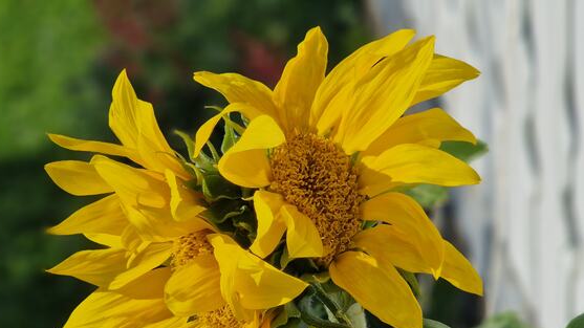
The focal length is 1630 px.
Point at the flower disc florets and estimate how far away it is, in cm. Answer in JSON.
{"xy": [320, 188], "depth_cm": 57.7}
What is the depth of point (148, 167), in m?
0.586
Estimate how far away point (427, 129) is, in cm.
57.7
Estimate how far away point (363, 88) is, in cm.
58.3
